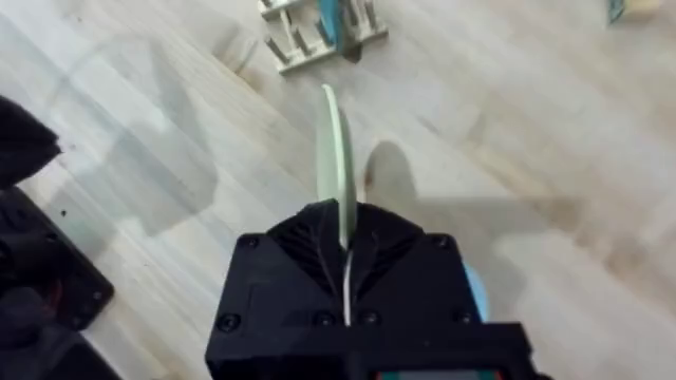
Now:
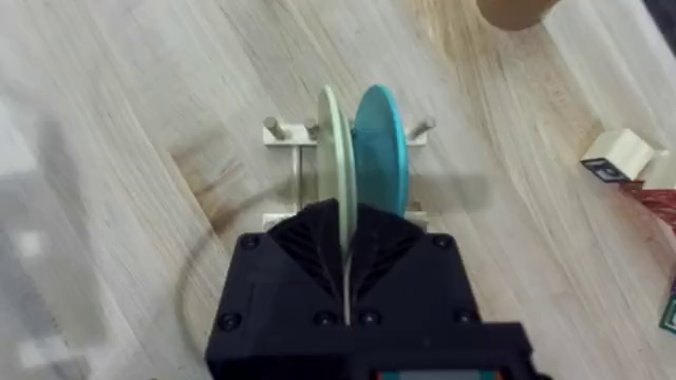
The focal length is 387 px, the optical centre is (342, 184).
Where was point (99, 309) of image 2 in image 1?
[204, 166]
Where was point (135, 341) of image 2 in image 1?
[231, 178]
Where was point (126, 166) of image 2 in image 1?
[190, 74]
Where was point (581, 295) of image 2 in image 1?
[531, 31]
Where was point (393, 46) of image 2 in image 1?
out of view
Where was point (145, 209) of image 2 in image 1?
[209, 95]
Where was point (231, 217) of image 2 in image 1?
[262, 79]
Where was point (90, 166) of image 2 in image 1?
[170, 82]
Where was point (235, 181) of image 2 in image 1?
[256, 55]
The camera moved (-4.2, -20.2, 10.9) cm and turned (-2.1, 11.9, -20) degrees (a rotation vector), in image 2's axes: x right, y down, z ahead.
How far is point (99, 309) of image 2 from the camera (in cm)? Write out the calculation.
Same point in image 1: (204, 166)
Lens distortion: small
Without the rotation = (204, 166) rotated by (2.1, -11.9, 20) degrees = (125, 83)
Parallax in y = 83 − 309 = -226 px
Pixels from centre = 83 − 184 = -101 px
Depth = (focal length × move down − pixels from centre × move ahead) / parallax = (387 × (-20.2) − (-101) × 10.9) / (-226) = (-7817.4 − (-1100.9)) / (-226) = -6716.5 / (-226) = 29.7 cm
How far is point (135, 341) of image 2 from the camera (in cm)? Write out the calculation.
Same point in image 1: (231, 178)
Lens distortion: small
Without the rotation = (231, 178) rotated by (2.1, -11.9, 20) degrees = (151, 107)
Parallax in y = 107 − 341 = -234 px
Pixels from centre = 107 − 184 = -77 px
Depth = (focal length × move down − pixels from centre × move ahead) / parallax = (387 × (-20.2) − (-77) × 10.9) / (-234) = (-7817.4 − (-839.3)) / (-234) = -6978.1 / (-234) = 29.8 cm
